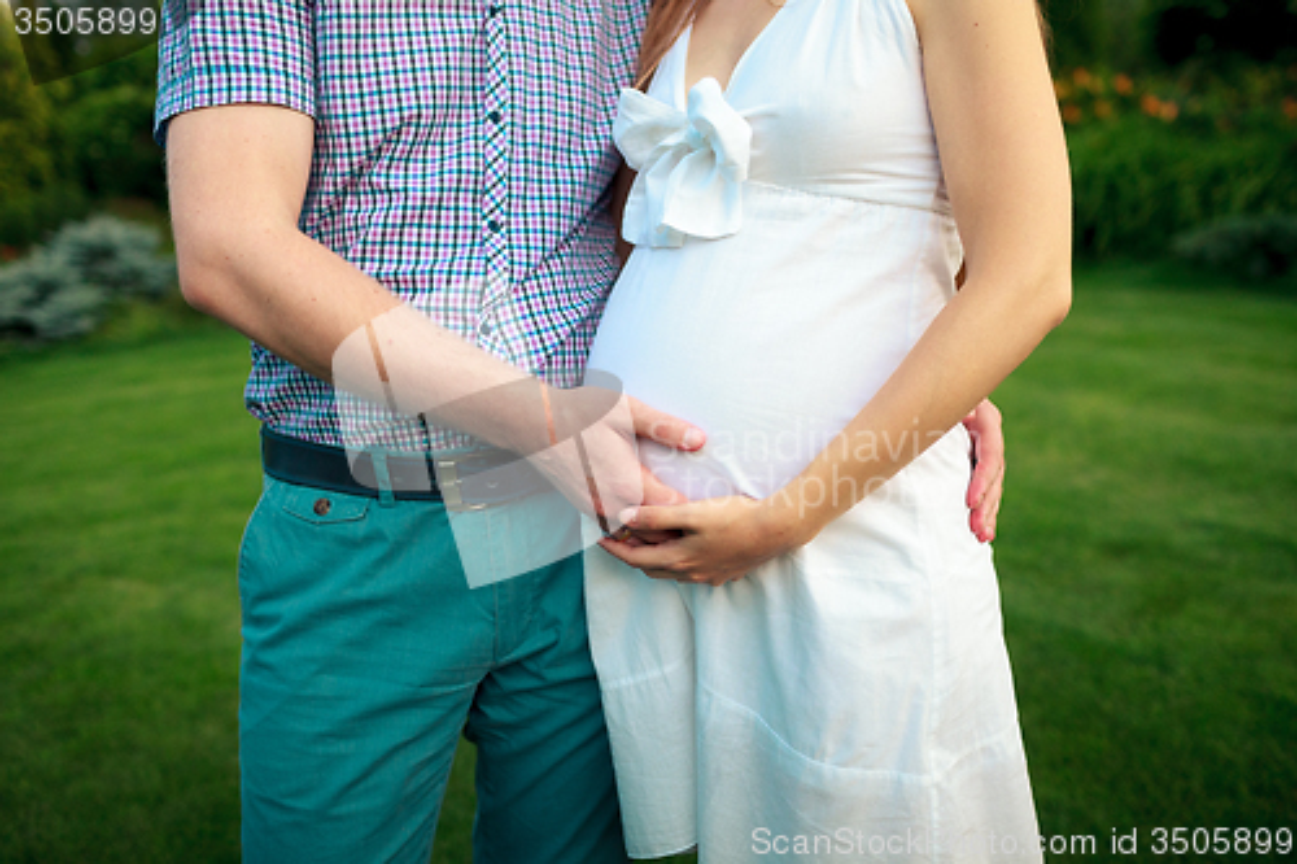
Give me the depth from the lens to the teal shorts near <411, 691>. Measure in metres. The teal shorts near <411, 691> sits about 1.136 metres away.
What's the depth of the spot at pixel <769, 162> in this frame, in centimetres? I'd estimate 103.3 centimetres.
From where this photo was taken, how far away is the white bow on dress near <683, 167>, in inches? About 42.0 inches.
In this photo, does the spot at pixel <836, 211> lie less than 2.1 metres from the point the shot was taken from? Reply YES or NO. YES.
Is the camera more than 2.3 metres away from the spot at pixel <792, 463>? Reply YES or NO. NO.
